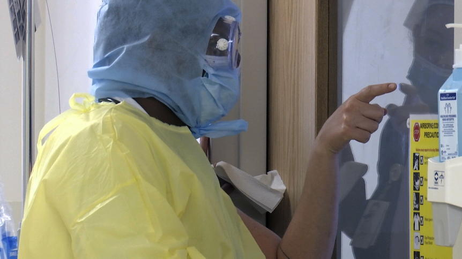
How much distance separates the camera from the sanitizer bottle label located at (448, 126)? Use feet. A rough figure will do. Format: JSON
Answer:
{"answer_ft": 4}
